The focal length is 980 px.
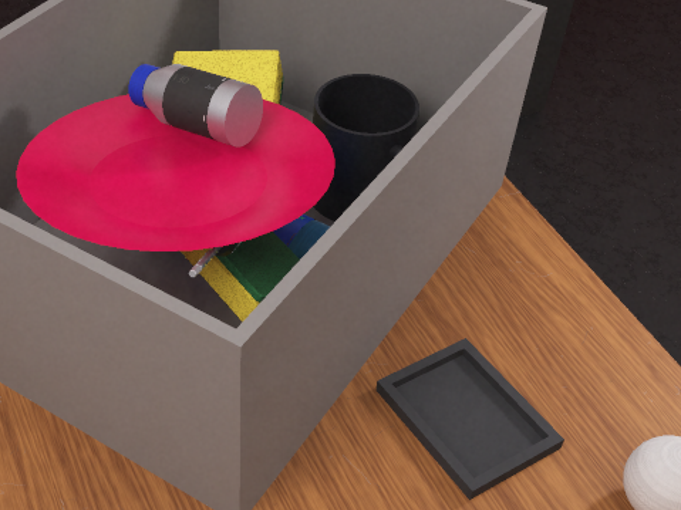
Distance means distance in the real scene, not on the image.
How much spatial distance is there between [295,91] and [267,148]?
24.2 cm

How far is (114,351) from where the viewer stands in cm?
54.9

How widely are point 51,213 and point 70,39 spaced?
198mm

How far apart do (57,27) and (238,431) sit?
35.1 centimetres

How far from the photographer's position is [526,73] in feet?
2.517

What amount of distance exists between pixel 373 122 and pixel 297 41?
0.360 ft

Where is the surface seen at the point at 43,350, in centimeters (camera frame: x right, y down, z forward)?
(-18.5, 5.9, 59.6)

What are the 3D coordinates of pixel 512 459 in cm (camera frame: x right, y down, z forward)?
(11.2, 13.3, 63.7)

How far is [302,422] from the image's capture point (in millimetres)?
624

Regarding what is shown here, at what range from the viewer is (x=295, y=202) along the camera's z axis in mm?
608

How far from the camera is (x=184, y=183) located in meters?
0.640

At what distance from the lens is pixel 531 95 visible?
7.292ft

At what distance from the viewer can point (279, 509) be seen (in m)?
0.607

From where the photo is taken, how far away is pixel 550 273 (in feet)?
2.566

